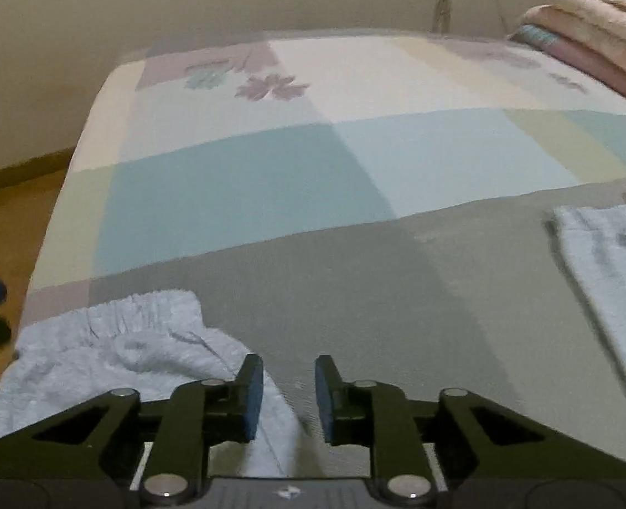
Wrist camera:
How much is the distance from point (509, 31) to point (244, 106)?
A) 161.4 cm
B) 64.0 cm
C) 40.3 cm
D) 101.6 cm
A)
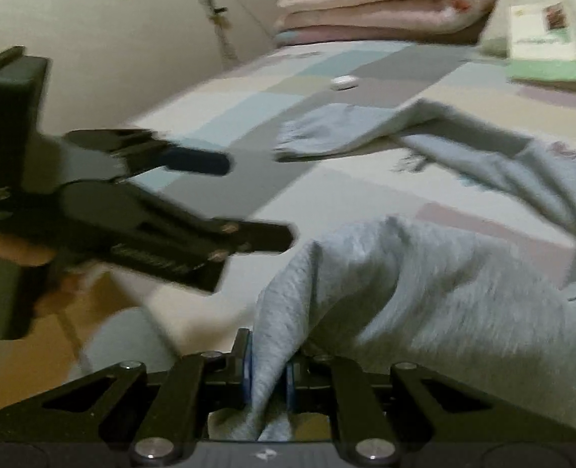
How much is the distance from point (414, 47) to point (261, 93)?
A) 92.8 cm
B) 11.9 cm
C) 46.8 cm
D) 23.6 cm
C)
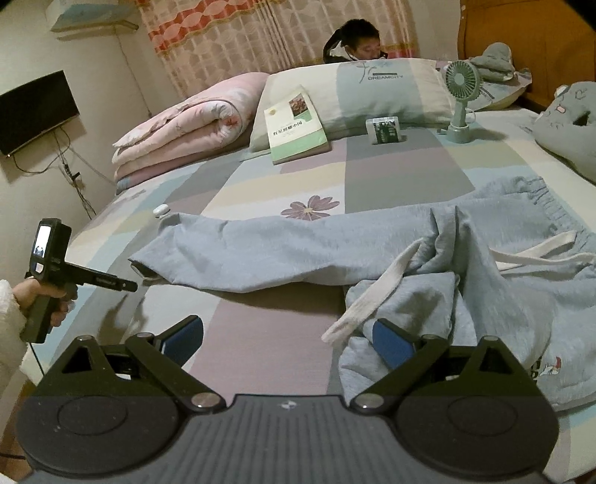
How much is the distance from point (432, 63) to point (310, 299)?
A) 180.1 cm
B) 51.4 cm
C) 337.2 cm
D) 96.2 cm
D)
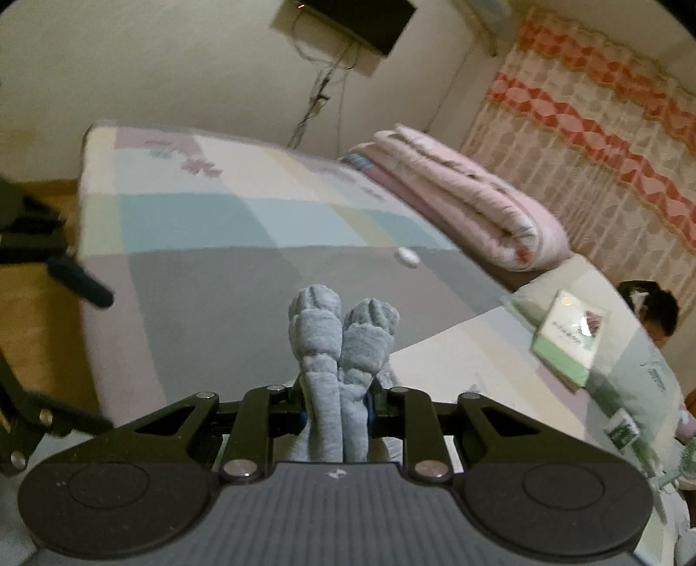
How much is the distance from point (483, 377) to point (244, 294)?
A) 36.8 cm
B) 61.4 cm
A)
